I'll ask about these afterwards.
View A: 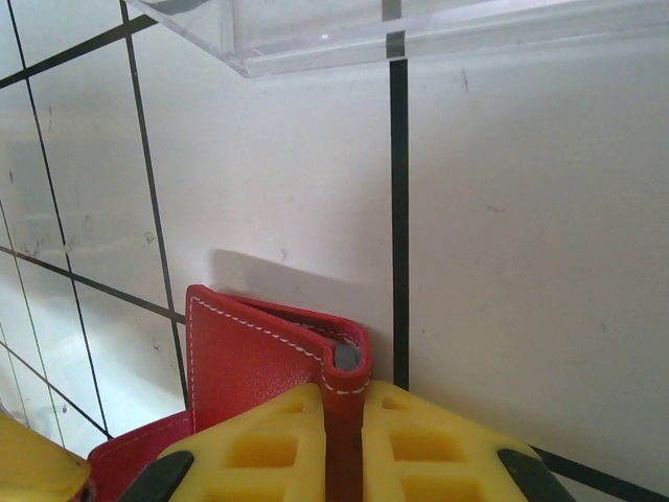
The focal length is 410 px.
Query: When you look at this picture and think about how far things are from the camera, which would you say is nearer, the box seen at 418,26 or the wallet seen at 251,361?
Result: the box
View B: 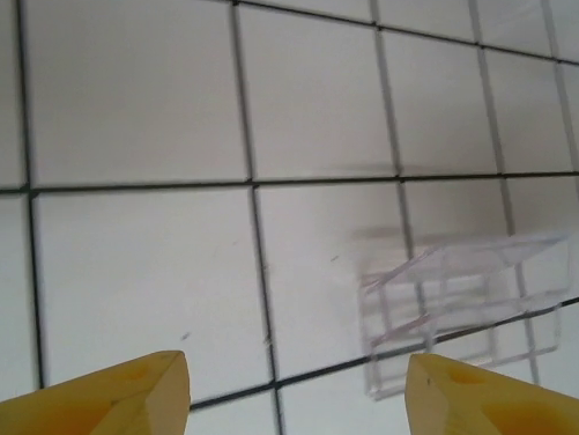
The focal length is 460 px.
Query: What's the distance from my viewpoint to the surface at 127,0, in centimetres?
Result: 21.4 cm
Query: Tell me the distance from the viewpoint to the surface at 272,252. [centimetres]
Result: 23.4 cm
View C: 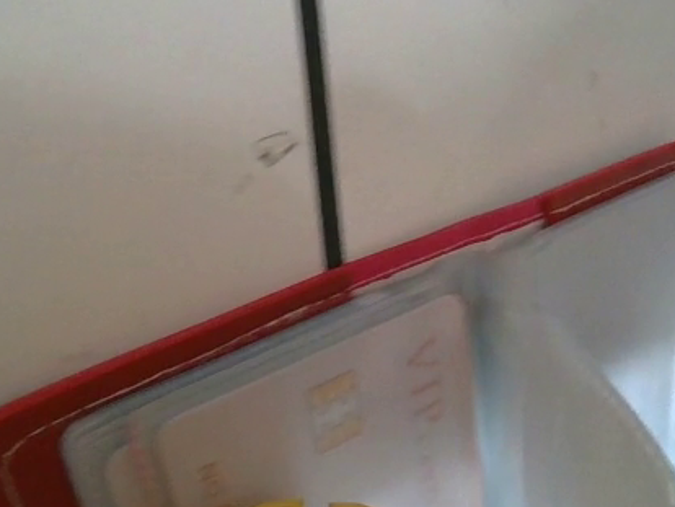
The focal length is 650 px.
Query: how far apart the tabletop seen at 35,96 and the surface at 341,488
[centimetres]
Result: 7.3 cm
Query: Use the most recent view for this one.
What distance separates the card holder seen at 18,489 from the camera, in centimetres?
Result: 7.7 cm
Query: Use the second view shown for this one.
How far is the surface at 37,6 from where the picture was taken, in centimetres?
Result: 19.5 cm
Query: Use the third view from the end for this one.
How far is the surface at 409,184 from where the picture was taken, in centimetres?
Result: 8.3 cm
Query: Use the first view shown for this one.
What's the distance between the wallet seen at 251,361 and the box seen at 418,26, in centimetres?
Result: 8.5 cm
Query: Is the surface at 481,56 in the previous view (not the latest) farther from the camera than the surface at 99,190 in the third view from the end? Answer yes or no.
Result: yes
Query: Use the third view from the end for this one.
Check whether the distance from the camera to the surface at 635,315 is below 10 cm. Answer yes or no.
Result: yes
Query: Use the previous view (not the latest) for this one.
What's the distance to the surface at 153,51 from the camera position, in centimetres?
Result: 21.7 cm
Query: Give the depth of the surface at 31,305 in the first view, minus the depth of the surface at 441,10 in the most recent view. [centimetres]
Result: 17.8 cm
